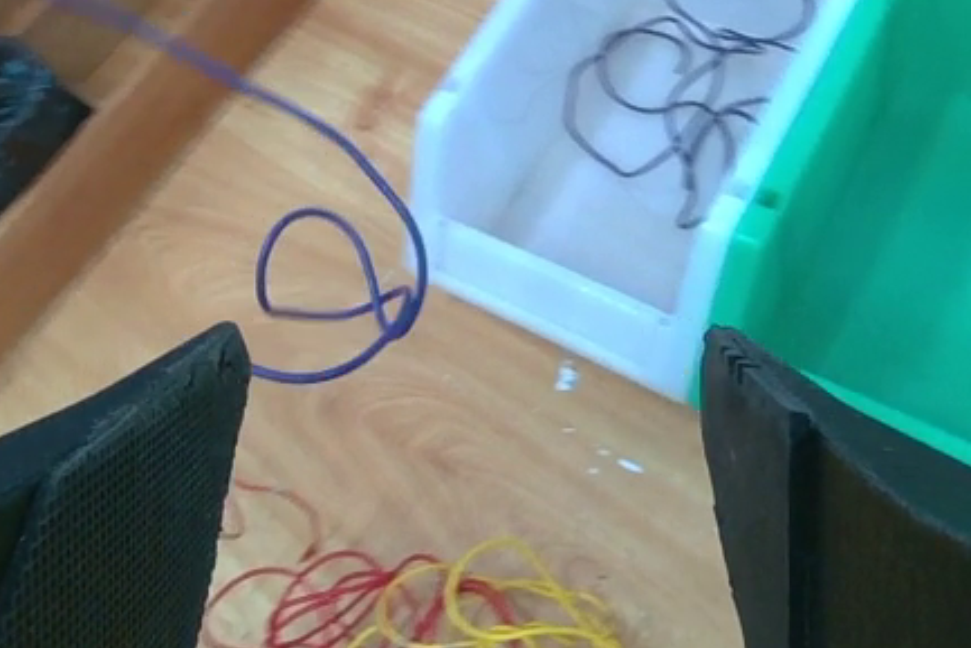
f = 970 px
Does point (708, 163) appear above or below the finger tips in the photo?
above
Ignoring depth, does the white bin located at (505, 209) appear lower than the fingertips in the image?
no
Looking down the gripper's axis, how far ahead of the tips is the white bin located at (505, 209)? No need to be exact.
approx. 18 cm
